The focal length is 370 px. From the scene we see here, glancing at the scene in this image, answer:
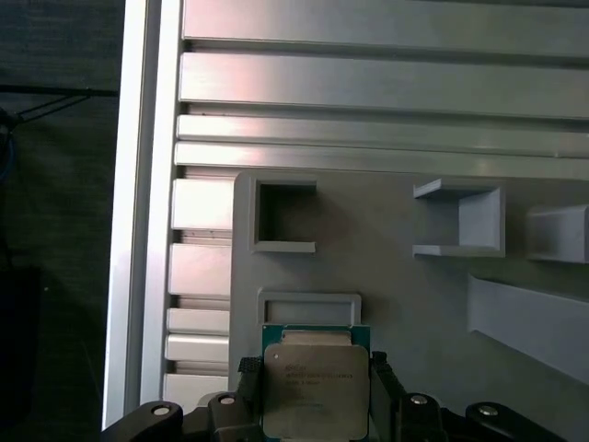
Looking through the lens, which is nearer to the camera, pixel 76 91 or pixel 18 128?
pixel 76 91

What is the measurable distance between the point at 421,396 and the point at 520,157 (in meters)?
0.179

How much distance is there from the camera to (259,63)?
0.750ft

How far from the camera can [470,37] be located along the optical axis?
228 mm

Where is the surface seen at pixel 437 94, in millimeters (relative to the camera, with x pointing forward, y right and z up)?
(228, 91, 82)

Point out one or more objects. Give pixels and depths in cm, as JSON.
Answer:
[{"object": "cpu", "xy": [315, 382], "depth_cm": 14.6}]

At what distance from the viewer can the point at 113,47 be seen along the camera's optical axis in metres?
1.107

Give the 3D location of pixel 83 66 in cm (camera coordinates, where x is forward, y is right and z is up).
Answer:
(110.7, -64.2, 48.4)

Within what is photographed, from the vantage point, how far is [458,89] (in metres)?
0.228

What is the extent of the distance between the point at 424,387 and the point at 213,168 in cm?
18.4

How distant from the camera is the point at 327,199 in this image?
0.220m

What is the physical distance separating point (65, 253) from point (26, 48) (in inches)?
25.37

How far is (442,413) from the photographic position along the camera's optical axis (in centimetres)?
11.2

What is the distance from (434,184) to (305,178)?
0.222ft

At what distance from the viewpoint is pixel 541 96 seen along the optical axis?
227mm

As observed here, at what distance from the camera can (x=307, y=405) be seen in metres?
0.145

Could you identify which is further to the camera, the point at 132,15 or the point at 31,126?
the point at 31,126

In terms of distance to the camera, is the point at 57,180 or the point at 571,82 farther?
the point at 57,180
